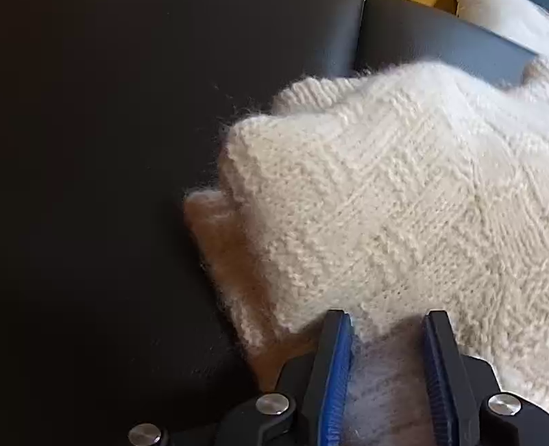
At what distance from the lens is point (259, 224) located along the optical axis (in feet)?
0.43

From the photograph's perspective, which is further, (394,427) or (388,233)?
(388,233)

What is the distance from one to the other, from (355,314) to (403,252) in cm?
2.5

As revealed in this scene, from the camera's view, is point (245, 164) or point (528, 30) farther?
point (528, 30)

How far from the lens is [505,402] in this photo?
0.07m

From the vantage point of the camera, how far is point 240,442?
0.07 metres

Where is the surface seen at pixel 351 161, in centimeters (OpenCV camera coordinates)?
(2.6, -2.1, 13.9)

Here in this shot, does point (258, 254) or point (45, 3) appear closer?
point (258, 254)

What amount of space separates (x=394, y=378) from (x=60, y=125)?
0.21 meters

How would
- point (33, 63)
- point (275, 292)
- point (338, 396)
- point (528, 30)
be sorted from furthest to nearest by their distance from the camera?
point (528, 30) → point (33, 63) → point (275, 292) → point (338, 396)

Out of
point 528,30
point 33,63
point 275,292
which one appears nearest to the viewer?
point 275,292

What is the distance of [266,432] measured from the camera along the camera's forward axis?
0.242ft

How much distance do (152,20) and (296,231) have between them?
9.72 inches

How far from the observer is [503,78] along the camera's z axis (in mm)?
314

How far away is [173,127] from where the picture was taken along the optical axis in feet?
0.74

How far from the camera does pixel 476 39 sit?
1.157 feet

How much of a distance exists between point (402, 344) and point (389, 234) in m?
0.04

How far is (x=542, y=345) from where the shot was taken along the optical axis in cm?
11.5

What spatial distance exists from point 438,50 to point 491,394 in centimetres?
32.1

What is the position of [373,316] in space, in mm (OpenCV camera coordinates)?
(29, 28, 120)

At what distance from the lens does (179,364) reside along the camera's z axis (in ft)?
0.50

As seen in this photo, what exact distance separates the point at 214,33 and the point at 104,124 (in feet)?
0.39

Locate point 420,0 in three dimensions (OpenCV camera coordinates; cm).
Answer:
(30.2, -50.1, 80.3)
